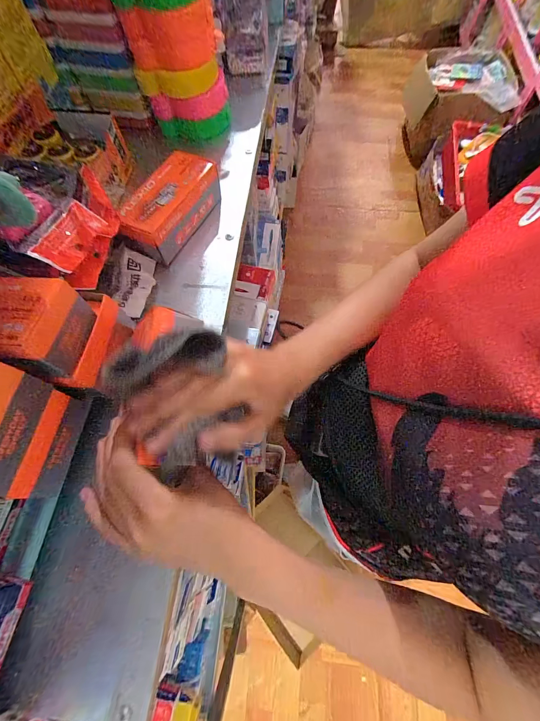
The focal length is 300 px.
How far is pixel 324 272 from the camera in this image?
1.667 metres

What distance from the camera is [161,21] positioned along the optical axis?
35.1 centimetres

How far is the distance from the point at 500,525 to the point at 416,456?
5.8 cm

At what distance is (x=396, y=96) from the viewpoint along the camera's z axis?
2.100 meters

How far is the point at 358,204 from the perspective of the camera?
5.799 feet

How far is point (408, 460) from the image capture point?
201 mm

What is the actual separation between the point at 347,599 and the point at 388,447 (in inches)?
4.67

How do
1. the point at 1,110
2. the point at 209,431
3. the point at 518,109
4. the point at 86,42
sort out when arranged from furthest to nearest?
the point at 518,109, the point at 86,42, the point at 1,110, the point at 209,431

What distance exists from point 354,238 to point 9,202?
1.789m

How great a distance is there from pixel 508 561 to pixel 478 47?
2630mm

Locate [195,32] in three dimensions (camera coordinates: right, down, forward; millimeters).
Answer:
(-92, -404, 375)

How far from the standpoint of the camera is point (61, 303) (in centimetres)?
20.9

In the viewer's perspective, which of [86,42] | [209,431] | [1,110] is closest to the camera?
[209,431]

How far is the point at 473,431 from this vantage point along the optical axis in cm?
17.2

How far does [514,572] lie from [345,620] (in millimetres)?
142

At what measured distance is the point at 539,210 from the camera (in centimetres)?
16.7

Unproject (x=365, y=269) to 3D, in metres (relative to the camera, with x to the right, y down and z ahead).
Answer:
(0.502, -0.479, 1.598)

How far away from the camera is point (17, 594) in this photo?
20.7 centimetres

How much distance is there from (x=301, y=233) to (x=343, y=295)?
466 millimetres

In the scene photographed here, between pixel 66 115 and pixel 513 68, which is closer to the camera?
pixel 66 115

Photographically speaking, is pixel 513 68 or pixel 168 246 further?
pixel 513 68

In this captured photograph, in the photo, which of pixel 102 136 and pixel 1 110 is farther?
pixel 102 136

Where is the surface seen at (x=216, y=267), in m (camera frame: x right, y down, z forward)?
(-0.063, -0.110, 0.358)
